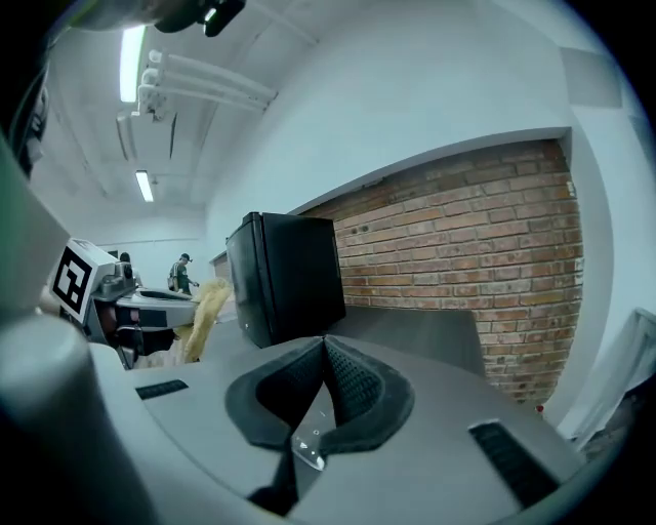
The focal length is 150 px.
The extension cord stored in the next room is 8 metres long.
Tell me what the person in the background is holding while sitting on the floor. The person in the background isn't sitting on the floor; they appear to be standing.
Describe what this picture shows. A fisheye view past a dark gripper shows a grey surface with a boxy object on it, a brick section set into a pale wall, and robotic equipment and a person in a room with ceiling lights.
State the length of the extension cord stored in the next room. The extension cord is 8 metres long.
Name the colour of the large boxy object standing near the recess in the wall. The large boxy object is black.
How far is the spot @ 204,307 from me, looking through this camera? 13.9 centimeters.
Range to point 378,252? 80.0 centimeters.
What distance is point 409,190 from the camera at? 66.0 centimeters.
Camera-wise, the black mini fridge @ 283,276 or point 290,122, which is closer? The black mini fridge @ 283,276.
